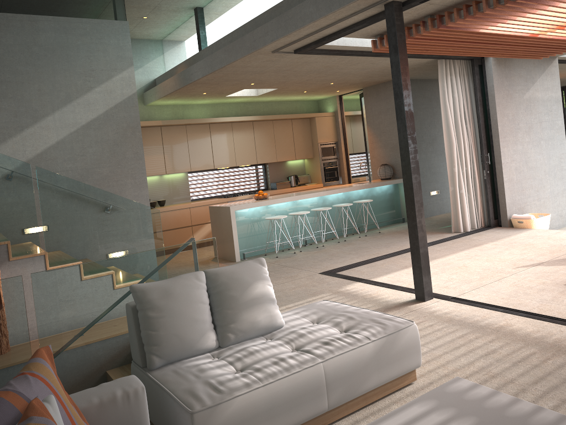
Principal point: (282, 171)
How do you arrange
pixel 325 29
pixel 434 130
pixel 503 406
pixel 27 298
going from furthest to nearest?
1. pixel 434 130
2. pixel 325 29
3. pixel 27 298
4. pixel 503 406

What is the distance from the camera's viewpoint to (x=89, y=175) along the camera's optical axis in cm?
668

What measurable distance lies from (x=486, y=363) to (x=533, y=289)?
1.90 metres

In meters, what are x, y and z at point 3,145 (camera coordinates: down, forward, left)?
(-0.32, 6.12, 3.51)

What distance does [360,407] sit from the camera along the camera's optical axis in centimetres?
290

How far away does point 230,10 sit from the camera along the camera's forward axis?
25.0 feet

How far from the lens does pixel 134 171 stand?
23.0 feet

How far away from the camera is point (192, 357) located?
300 cm

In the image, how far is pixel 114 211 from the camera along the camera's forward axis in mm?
5549

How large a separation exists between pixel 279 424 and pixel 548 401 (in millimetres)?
1544

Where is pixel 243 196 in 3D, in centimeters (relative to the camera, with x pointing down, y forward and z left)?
(52, 1029, 83)

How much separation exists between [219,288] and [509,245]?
520cm

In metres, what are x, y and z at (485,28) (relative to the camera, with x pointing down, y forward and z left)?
(-1.61, 5.52, -2.29)

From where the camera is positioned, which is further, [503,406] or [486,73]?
[486,73]

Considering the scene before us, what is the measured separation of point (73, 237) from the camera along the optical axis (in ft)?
17.4

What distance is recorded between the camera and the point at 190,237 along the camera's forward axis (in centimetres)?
960

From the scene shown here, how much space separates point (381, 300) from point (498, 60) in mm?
5383

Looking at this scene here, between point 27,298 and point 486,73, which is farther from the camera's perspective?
point 486,73

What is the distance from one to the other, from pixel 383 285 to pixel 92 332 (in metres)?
3.28

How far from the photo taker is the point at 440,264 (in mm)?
6302

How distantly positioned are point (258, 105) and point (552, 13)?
6989 mm

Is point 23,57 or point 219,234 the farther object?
point 219,234

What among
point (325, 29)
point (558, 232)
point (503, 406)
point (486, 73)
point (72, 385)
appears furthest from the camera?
point (486, 73)
